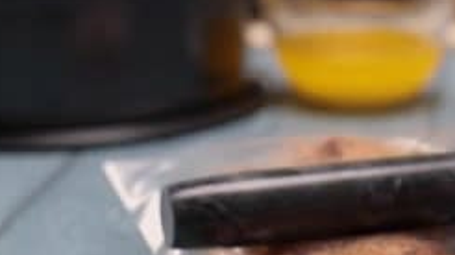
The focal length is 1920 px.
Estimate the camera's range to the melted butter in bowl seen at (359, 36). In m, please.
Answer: 1.064 meters.
